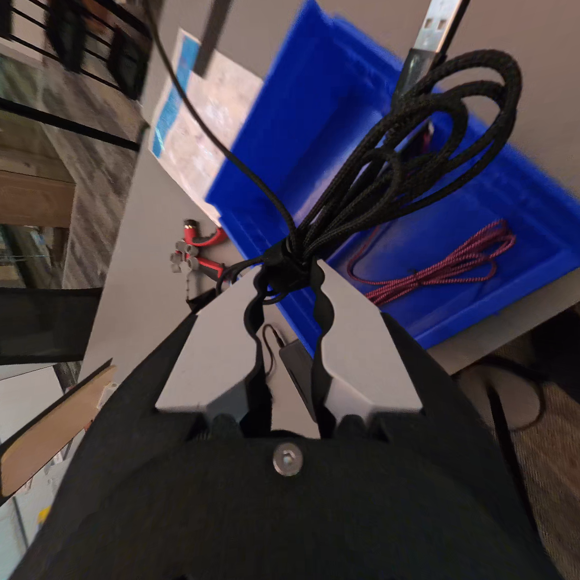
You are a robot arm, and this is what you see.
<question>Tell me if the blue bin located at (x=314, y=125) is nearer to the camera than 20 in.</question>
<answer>yes</answer>
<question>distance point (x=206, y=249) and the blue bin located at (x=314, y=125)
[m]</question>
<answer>~0.306 m</answer>
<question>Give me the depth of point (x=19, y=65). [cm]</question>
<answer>~299.4 cm</answer>
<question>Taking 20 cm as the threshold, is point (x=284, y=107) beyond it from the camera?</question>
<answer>yes</answer>
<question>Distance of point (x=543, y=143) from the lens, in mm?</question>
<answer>~208 mm</answer>
